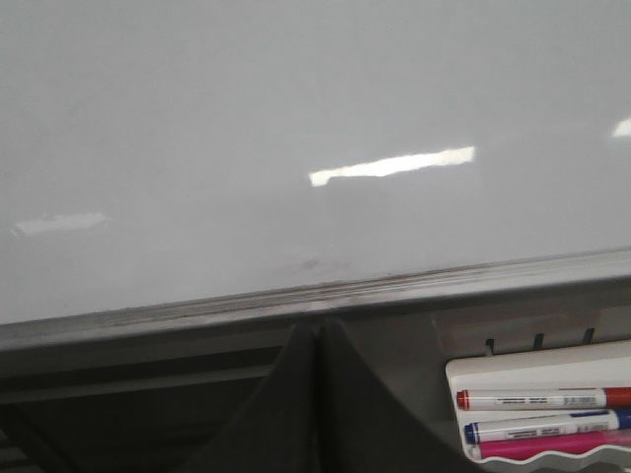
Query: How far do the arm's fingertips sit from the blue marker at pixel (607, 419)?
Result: 36.1 cm.
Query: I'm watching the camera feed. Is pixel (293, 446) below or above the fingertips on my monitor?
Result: Below.
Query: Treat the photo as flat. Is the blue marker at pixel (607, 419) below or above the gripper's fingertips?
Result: Below.
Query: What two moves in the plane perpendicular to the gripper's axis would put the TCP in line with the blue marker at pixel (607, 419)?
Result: Right by 22.5 cm, down by 20.1 cm.
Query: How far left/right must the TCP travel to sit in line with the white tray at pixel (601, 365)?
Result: Right by 23.9 cm.
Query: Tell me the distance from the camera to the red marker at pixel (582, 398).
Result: 38.9 cm.
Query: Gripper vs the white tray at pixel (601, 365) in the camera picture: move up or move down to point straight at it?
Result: Down.
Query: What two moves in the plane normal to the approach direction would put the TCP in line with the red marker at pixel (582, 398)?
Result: Right by 21.2 cm, down by 19.5 cm.
